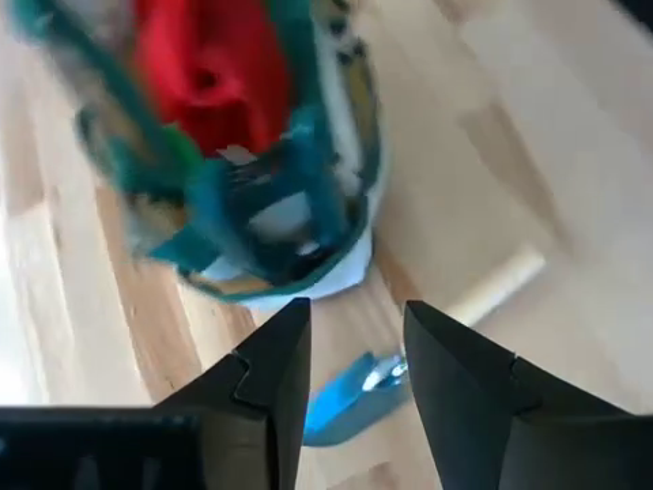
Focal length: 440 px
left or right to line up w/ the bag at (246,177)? Left
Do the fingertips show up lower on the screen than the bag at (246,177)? Yes
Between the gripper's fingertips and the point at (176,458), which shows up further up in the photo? The gripper's fingertips
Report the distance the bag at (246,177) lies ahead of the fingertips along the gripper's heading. 66 millimeters
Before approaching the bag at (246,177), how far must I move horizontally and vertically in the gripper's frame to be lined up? Left 36 millimeters; up 24 millimeters
